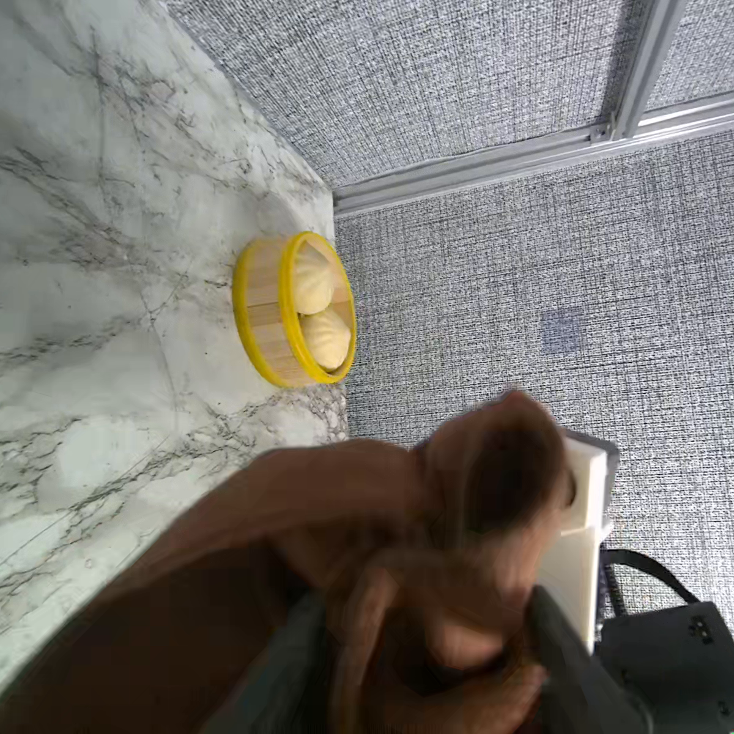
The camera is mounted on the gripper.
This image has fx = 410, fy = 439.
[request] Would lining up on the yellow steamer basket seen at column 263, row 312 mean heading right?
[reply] No
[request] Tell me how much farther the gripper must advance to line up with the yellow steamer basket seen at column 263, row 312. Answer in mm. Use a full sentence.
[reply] The axial distance from the jaws to the yellow steamer basket seen at column 263, row 312 is 321 mm.
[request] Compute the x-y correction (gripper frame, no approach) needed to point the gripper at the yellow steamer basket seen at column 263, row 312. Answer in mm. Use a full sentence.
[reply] The alignment correction needed for the yellow steamer basket seen at column 263, row 312 in the tool frame is 147 mm left and 45 mm down.
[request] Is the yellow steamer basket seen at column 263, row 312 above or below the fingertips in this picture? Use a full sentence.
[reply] The yellow steamer basket seen at column 263, row 312 appears above the fingertips in the picture.
